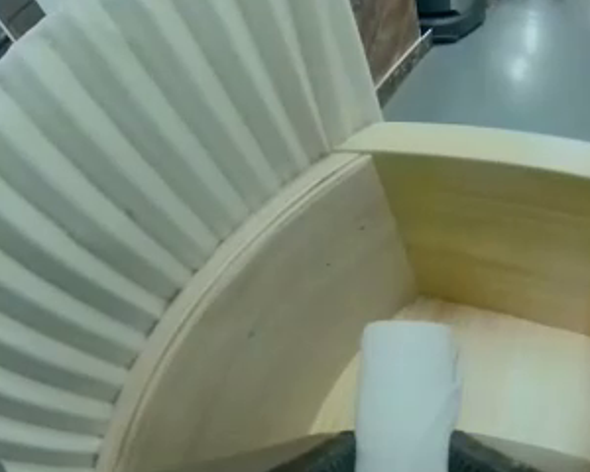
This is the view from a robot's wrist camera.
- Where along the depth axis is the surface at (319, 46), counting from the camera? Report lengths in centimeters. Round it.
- Estimated at 8 centimeters.
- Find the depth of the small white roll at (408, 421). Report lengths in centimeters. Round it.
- Somewhere near 7 centimeters.
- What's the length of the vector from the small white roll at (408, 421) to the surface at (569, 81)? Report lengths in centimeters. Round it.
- I'd say 157 centimeters.
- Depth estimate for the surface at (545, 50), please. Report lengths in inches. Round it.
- Maybe 43 inches.
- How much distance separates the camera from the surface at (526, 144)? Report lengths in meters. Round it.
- It's roughly 0.06 meters from the lens.
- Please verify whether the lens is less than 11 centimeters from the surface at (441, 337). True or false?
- True.
